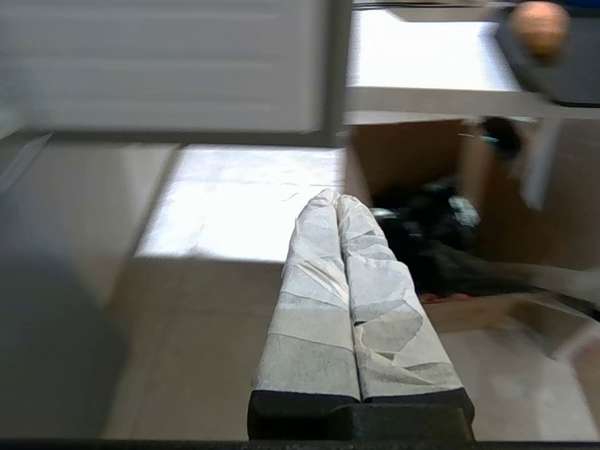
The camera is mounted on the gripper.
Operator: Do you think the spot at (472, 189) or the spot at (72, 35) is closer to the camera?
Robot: the spot at (72, 35)
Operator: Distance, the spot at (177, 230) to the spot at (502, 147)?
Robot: 106.6 cm
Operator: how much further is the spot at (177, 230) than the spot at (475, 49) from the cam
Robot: 81.5 cm
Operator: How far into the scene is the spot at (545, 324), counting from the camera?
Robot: 117.6 cm
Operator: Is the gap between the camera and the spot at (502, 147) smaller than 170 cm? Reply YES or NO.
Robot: YES
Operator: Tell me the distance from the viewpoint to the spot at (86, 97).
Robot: 48.3 cm
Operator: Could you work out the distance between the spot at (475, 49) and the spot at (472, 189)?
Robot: 70.6 cm
